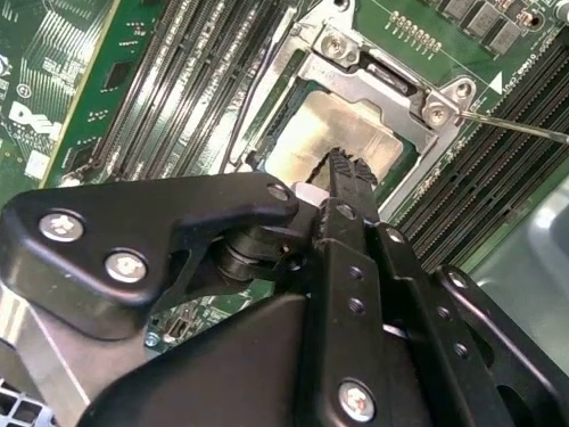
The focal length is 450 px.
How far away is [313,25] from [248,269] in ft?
0.30

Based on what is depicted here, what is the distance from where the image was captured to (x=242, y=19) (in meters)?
0.15

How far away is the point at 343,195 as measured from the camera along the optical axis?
0.14 meters

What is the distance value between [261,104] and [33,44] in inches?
3.23

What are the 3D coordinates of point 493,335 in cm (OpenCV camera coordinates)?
(4.8, 2.8, 10.2)

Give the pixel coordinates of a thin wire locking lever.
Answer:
(551, 133)

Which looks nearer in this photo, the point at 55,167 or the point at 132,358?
the point at 132,358

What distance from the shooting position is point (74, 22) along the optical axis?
15.7cm

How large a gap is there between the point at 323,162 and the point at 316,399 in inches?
4.55

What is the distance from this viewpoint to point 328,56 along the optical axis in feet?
0.51

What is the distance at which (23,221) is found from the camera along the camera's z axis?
0.07 m

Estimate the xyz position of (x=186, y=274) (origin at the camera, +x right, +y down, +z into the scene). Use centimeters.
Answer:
(-2.1, 1.3, 9.7)

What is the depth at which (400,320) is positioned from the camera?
0.10 metres

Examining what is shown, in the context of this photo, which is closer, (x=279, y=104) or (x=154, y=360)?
(x=154, y=360)

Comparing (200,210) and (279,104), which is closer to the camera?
(200,210)

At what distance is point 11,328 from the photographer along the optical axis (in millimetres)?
72

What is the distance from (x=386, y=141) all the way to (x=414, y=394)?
0.362 ft

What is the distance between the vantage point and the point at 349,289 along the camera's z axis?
0.281ft

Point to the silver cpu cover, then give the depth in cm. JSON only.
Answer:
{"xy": [386, 77], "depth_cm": 16.0}
